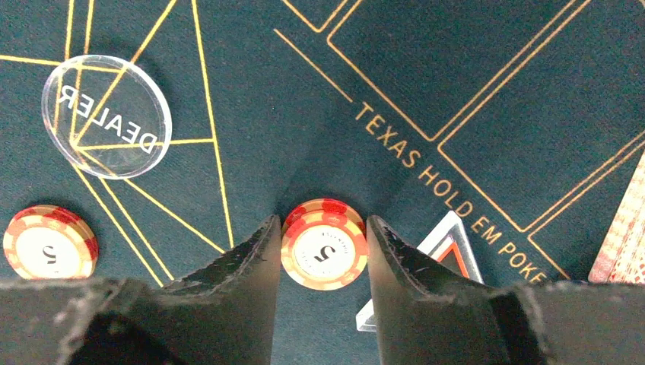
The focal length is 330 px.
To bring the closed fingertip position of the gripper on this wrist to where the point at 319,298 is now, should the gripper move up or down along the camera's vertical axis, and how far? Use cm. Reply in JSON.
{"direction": "down", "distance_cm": 4.0}

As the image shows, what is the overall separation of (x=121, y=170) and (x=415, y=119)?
128mm

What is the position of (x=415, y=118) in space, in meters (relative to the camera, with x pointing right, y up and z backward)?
(0.037, 0.027, -0.135)

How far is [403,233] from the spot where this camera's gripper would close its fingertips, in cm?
3.7

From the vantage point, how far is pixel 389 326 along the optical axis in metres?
0.082

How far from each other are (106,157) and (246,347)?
11.1cm

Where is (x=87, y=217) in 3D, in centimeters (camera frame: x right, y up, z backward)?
(-11.1, -1.6, -15.2)

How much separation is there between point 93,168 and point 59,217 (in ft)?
0.097

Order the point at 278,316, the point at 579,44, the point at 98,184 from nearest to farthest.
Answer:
the point at 579,44 < the point at 98,184 < the point at 278,316

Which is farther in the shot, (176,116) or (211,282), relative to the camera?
(176,116)

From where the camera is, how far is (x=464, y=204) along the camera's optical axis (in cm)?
14.7

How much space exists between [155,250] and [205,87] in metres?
0.082

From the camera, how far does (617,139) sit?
13.6 cm

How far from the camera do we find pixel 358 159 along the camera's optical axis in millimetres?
141

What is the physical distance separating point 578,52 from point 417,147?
0.231 feet

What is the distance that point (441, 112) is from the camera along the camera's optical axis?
5.29 inches

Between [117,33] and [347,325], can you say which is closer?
[117,33]

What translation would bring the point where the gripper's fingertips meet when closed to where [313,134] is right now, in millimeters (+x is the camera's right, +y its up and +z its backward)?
(-4, 38, 11)

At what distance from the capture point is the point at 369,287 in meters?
0.161

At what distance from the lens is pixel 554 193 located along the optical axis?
145 millimetres

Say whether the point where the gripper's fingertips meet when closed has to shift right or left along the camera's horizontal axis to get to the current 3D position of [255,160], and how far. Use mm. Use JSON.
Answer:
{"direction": "left", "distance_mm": 30}

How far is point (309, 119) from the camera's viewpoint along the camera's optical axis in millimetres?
136

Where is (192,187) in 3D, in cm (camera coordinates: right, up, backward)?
(-5.9, -0.2, -14.6)

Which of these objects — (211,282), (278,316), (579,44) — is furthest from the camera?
(278,316)

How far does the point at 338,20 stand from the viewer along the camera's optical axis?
0.124 m

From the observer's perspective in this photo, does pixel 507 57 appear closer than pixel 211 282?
No

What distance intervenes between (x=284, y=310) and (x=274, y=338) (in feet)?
0.063
